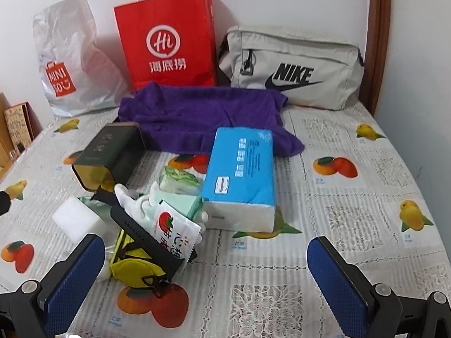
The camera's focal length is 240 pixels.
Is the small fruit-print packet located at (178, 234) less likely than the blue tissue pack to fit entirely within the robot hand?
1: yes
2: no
2
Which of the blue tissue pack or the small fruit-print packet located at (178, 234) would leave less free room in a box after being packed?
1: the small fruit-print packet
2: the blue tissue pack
2
